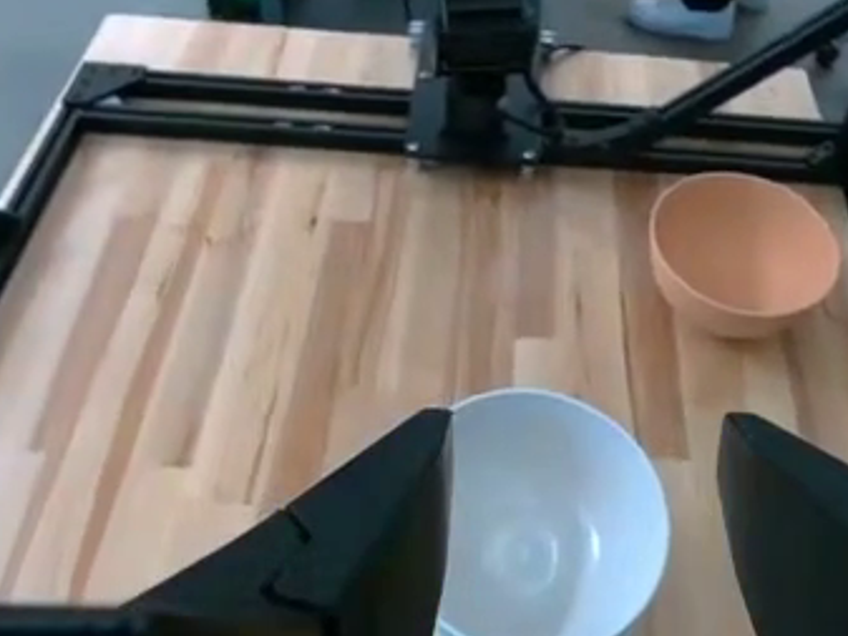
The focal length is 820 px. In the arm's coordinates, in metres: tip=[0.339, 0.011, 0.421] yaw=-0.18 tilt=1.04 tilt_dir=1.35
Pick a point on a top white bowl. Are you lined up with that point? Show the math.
Top white bowl: at (562, 526)
Spot straight below the gripper: below the image
Error right in the image ≈ 0.034 m
Error up in the image ≈ 0.156 m
Image right, in the arm's axes = (cos(yaw), sin(yaw)) = (cos(-0.18), sin(-0.18)) = (0.984, -0.179)
Image up, in the arm's axes = (-sin(yaw), cos(yaw)) = (0.179, 0.984)
Move = error right * image right + error up * image up = 0.034 * (0.984, -0.179) + 0.156 * (0.179, 0.984) = (0.061, 0.147) m
Goal = tip + move = (0.339, 0.011) + (0.061, 0.147) = (0.400, 0.158) m
Distance to move = sqrt(0.061^2 + 0.147^2) = 0.159 m
Lined up (within 0.02 m)? 0.159 >= 0.02, so no
